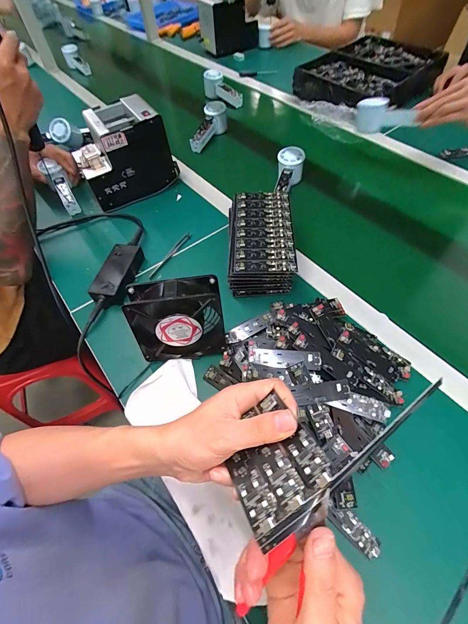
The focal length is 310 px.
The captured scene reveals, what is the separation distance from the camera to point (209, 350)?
45.1 centimetres

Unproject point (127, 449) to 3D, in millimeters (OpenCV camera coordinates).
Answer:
(-99, 129, 286)

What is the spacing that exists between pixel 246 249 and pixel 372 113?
1.528ft

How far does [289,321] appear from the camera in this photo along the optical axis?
1.436 ft

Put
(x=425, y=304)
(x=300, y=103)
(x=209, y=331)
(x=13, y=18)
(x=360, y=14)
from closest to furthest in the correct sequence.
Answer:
(x=209, y=331)
(x=425, y=304)
(x=300, y=103)
(x=360, y=14)
(x=13, y=18)

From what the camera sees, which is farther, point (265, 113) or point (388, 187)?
point (265, 113)

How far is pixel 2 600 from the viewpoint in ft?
0.745

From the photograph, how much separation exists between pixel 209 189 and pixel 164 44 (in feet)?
3.762

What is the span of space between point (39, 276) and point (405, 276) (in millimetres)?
942

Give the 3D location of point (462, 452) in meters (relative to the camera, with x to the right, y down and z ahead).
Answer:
(0.280, 0.172, 0.375)

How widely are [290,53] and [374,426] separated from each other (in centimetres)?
133.3

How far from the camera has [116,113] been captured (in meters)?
0.682

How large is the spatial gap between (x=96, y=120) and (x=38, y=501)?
2.221ft

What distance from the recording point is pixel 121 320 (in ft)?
1.652

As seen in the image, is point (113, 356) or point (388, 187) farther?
point (388, 187)

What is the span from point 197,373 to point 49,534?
0.244 metres

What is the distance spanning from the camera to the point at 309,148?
917 millimetres

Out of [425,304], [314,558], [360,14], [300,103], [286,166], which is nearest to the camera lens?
[314,558]

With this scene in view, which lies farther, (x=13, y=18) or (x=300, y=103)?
(x=13, y=18)

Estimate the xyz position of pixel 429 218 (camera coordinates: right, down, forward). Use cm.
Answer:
(60.8, -29.0, 95.6)

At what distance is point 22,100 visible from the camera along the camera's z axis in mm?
547

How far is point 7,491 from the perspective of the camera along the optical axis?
0.291m

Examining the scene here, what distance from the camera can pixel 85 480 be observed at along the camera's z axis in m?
0.304
